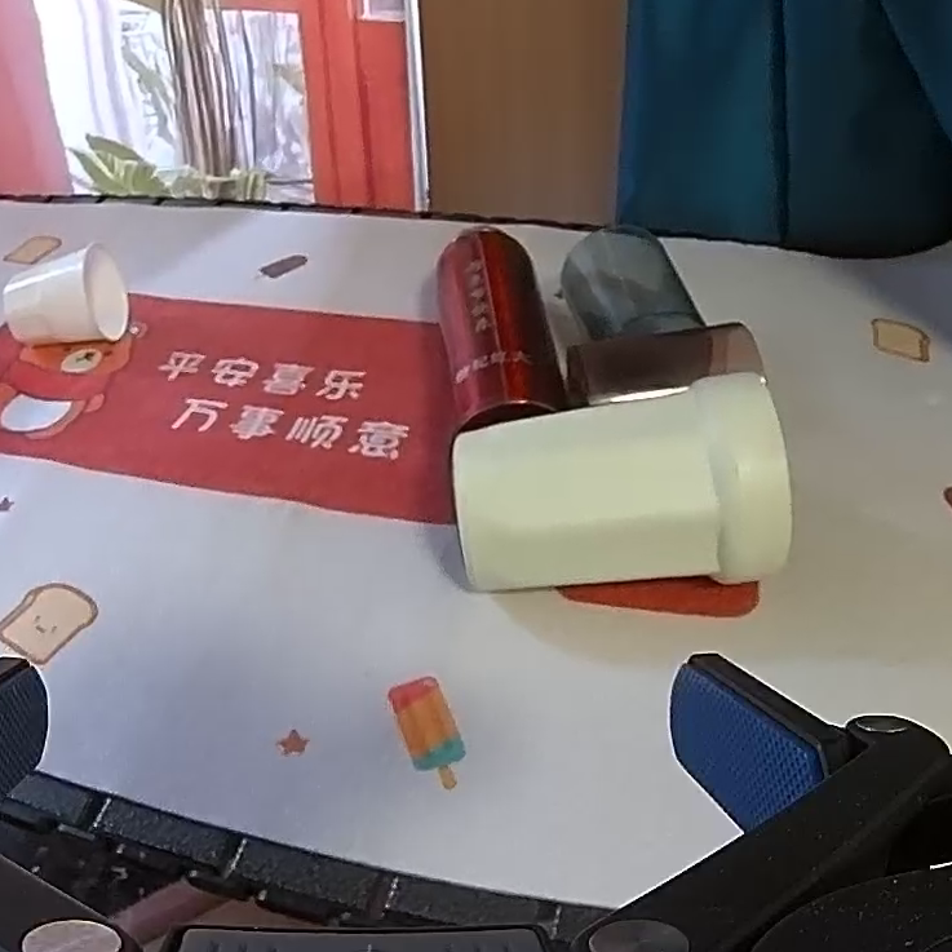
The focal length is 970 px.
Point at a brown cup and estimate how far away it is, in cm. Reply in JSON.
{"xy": [663, 363], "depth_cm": 45.7}
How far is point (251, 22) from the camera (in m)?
0.88
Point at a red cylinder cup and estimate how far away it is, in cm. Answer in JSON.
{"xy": [495, 341], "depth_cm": 48.3}
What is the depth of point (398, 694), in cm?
38.9
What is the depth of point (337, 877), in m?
0.33
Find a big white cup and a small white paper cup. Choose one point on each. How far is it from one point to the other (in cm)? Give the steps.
Big white cup: pixel (618, 496), depth ≈ 37.6 cm
Small white paper cup: pixel (66, 296), depth ≈ 59.1 cm
Difference across the image ≈ 31.1 cm
Depth difference = 59.1 - 37.6 = 21.5 cm
Total distance = sqrt(difference across the image^2 + depth difference^2) = sqrt(31.1^2 + 21.5^2) = 37.8 cm
